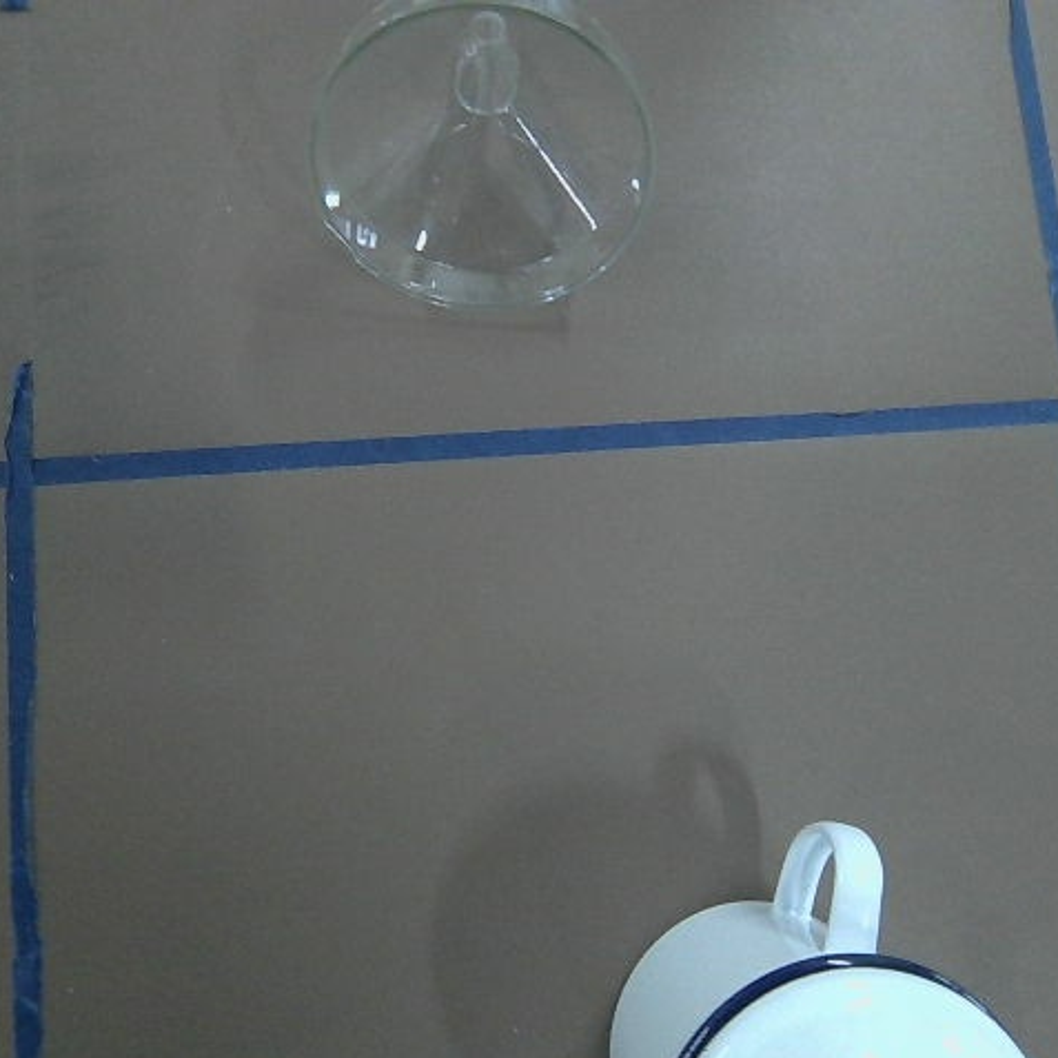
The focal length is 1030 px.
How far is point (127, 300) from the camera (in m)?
0.37
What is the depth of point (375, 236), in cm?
38.4
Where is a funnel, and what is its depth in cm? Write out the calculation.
Location: (480, 143)
Endpoints: (313, 153), (650, 153)
Apparent span = 650 - 313 = 337 px
Real span ≈ 12.8 cm
Depth = focal length × real span / apparent span = 1030 × 12.8 / 337 = 39.1 cm
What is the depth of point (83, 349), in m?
0.37
